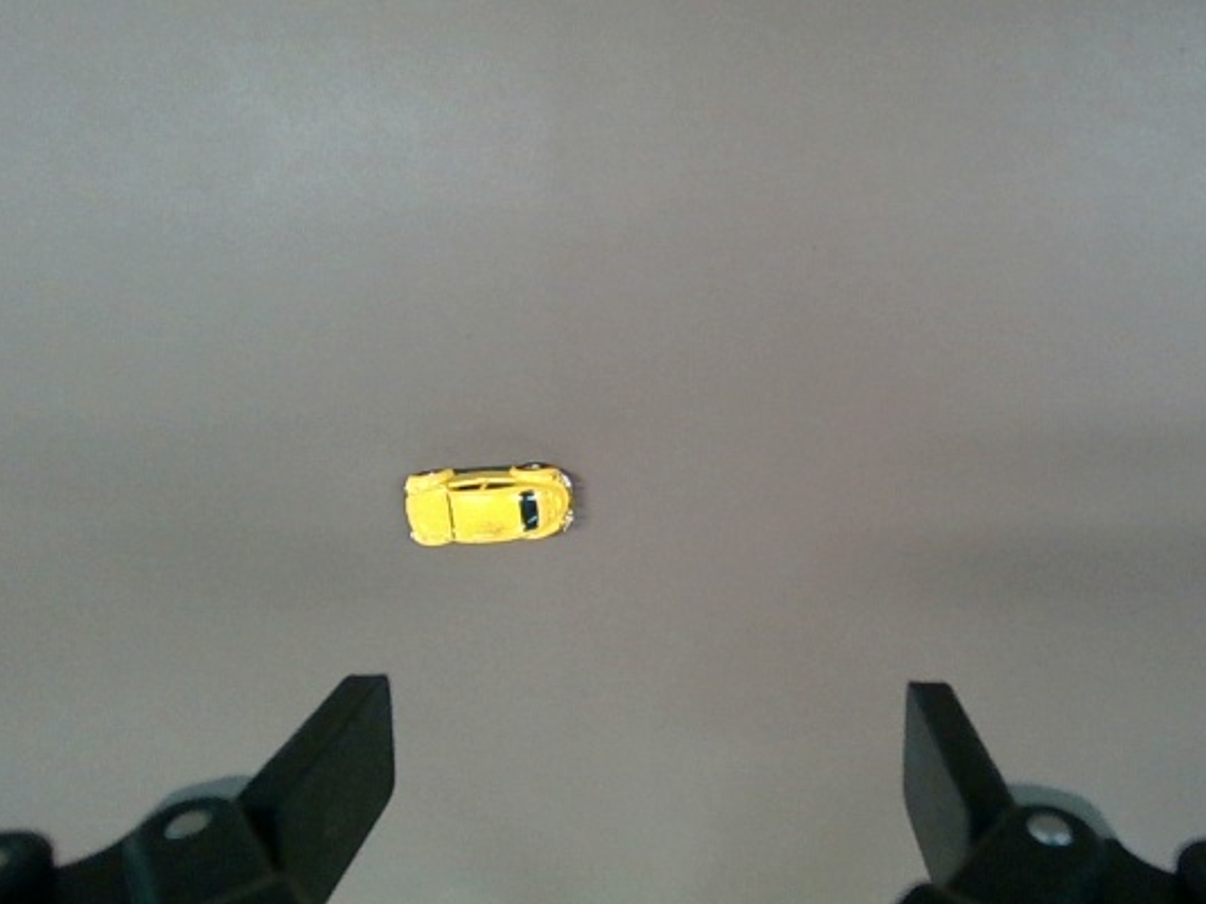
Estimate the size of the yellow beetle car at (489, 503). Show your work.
Real size: about 10.4 cm
Edges: (406, 510), (570, 498)
Size in pixels = sqrt((570 - 406)^2 + (510 - 498)^2) = 164 px
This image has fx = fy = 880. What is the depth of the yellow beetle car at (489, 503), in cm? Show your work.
Depth = focal length * real size / size in pixels = 880 * 10.4 / 164 = 55.8 cm
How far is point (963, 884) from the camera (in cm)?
9.7
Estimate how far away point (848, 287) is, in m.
0.54
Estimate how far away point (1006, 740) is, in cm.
58.5
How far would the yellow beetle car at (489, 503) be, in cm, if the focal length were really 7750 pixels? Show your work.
Depth = focal length * real size / size in pixels = 7750 * 10.4 / 164 = 491.5 cm
